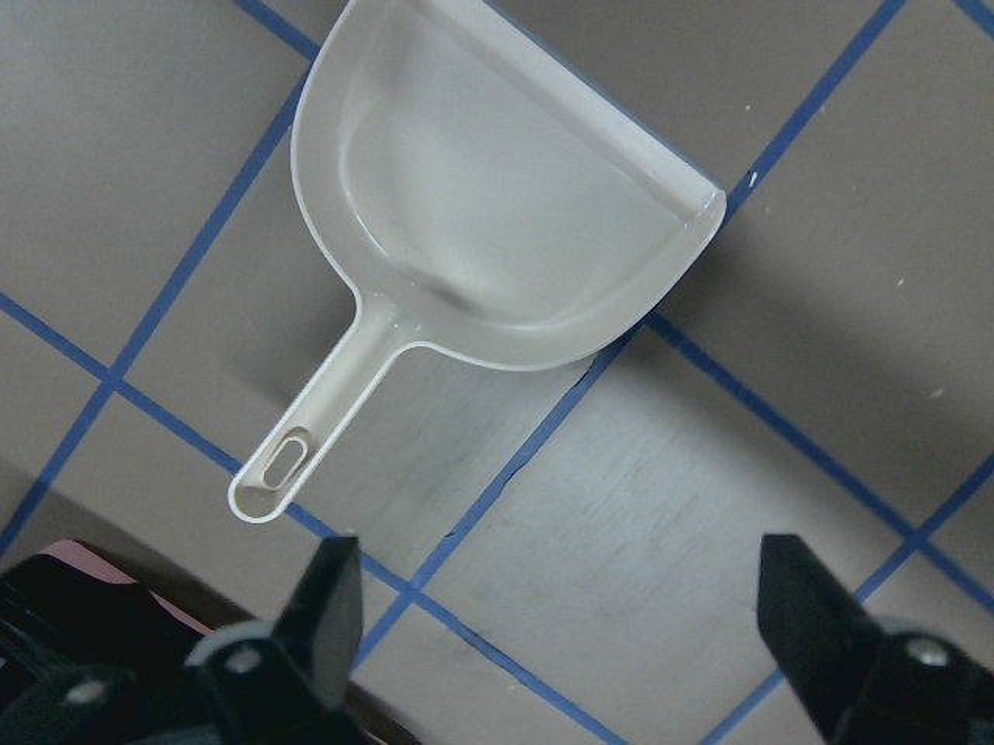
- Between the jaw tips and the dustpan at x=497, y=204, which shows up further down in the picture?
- The jaw tips
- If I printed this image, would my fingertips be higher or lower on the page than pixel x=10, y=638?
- Higher
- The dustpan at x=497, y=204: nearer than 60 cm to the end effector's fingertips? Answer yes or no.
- Yes
